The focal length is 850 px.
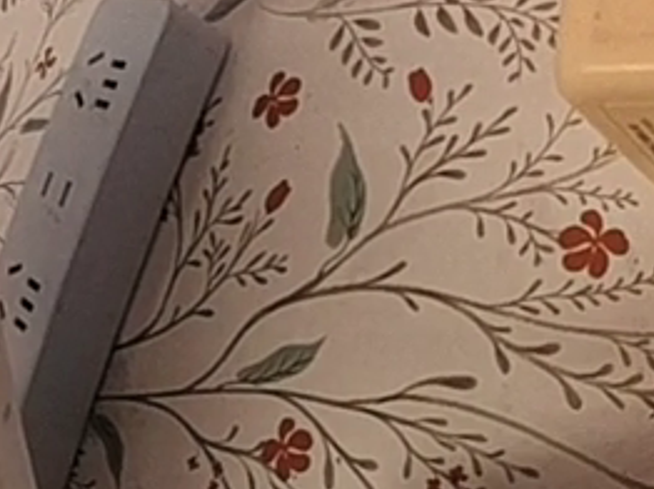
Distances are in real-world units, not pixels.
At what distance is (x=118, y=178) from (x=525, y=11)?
0.120 metres

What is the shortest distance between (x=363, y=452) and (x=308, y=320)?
3.7 cm

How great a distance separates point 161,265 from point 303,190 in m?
0.056

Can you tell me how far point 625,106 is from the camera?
0.115 m

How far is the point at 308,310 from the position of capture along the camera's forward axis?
0.687ft

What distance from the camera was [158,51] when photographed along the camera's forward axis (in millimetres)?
233

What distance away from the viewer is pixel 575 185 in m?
0.171

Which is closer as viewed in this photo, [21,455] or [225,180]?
[21,455]

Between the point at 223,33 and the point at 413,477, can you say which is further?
the point at 223,33

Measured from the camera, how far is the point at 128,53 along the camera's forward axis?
0.791 feet

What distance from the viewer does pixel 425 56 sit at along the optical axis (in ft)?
0.675

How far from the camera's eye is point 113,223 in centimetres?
23.9

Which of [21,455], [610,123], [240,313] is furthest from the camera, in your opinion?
[240,313]

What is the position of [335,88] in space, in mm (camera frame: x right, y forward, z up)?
(2, 222, 41)

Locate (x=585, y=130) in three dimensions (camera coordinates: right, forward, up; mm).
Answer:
(54, 173, 24)

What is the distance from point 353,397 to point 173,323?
7.0 centimetres

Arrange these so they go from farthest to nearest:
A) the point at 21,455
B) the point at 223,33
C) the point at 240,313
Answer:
the point at 223,33, the point at 240,313, the point at 21,455

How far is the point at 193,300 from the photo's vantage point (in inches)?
9.35

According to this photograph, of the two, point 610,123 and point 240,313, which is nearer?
point 610,123

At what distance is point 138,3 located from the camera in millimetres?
245

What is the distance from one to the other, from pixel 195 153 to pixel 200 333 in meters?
0.056

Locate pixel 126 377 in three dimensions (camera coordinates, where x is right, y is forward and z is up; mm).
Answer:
(-60, 249, -40)

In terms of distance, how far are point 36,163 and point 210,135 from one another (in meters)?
0.060
